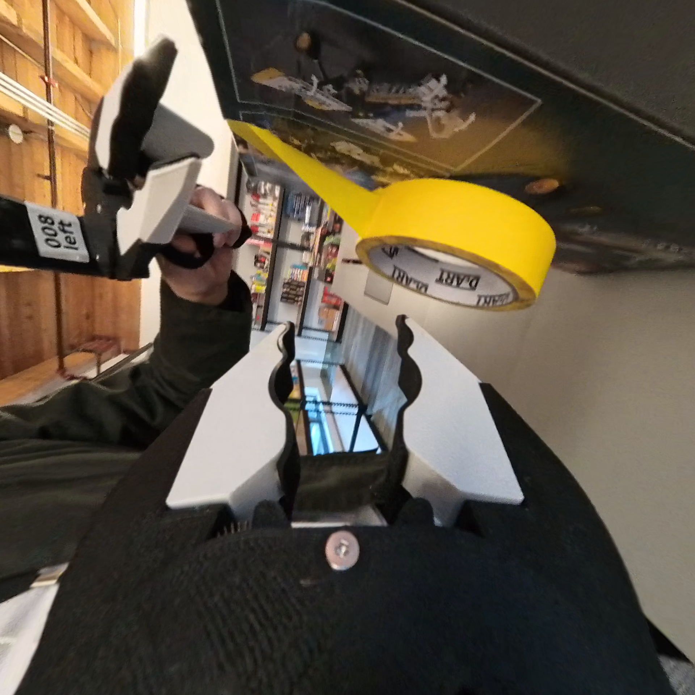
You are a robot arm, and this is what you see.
Q1. how far away is the surface at (15, 338) from the camera in this shot
Report lengths in m. A rough figure will do.
A1. 2.9

Q2. At what distance from the camera does the surface at (316, 241) appear in m? A rough figure will do.
A2. 2.1

Q3. distance the surface at (80, 396) and the surface at (598, 656)
Report lengths in m. A rough figure will do.
A3. 0.5

Q4. At what distance from the camera does the surface at (42, 360) appear in m? A rough figure will do.
A4. 3.3

Q5. What distance separates the surface at (325, 313) from the camera in m? A rough figure will do.
A5. 4.3

